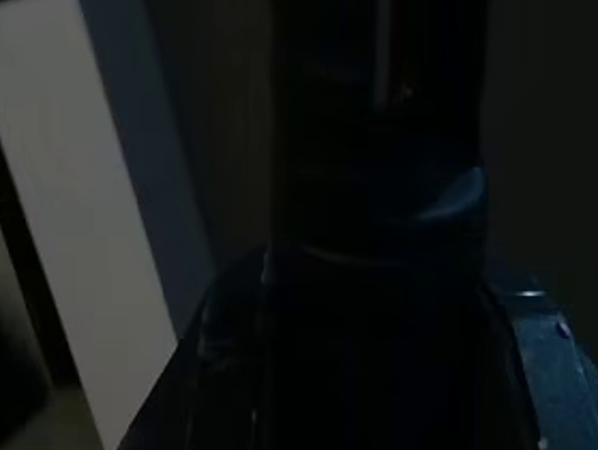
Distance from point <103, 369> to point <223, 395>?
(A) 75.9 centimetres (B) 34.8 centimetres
A
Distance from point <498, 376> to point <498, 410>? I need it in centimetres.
0.3 centimetres
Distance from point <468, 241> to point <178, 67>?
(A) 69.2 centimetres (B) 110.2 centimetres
A
